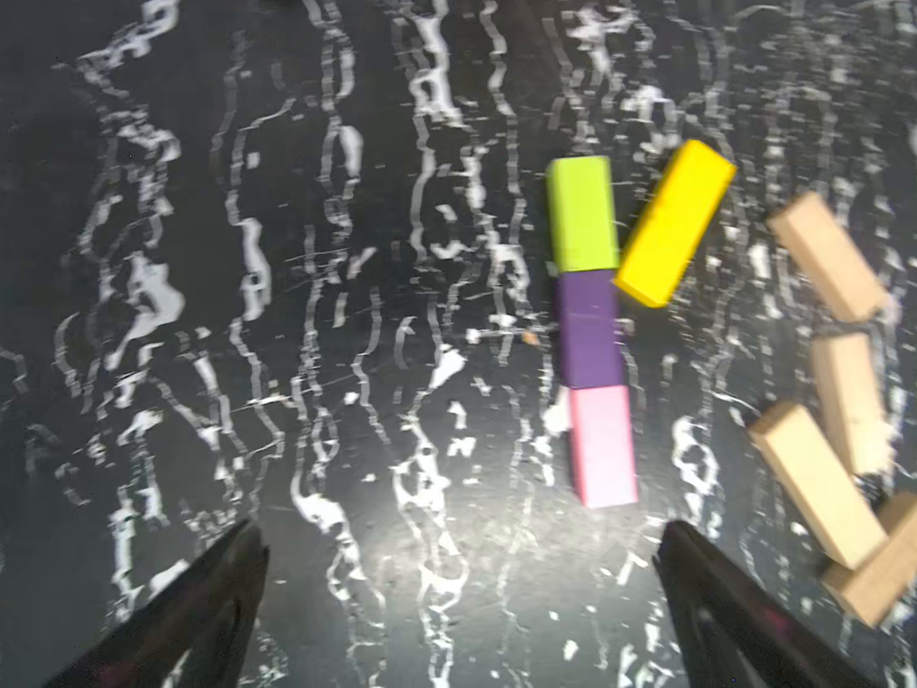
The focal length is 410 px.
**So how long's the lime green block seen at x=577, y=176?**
about 6.0 centimeters

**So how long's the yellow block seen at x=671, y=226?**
about 9.4 centimeters

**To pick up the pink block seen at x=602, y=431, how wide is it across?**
about 3.4 centimeters

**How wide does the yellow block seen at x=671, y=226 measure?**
about 3.5 centimeters

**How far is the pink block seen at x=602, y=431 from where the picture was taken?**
about 22.6 centimeters

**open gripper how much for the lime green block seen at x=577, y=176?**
about 3.5 centimeters

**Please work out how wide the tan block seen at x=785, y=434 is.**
about 3.3 centimeters

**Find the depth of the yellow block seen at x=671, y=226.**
about 23.5 centimeters

